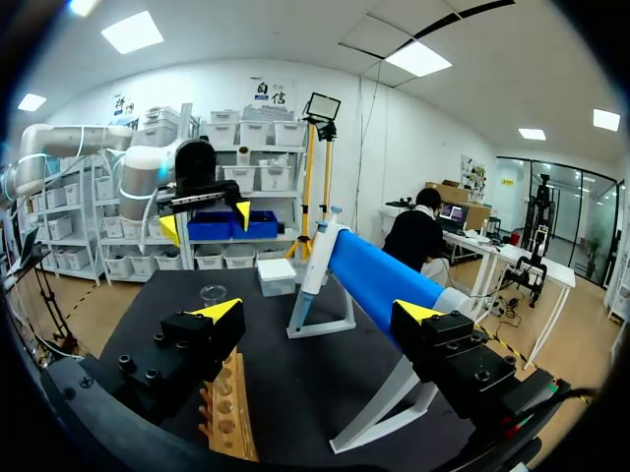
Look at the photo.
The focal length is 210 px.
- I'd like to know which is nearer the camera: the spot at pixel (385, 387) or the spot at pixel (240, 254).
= spot at pixel (385, 387)
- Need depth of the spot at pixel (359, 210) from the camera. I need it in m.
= 2.76
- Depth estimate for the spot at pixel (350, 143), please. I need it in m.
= 2.49
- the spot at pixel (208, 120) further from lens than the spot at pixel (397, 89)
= no
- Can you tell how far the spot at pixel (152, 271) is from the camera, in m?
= 1.60
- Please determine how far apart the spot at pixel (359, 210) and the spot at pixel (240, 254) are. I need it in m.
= 1.62
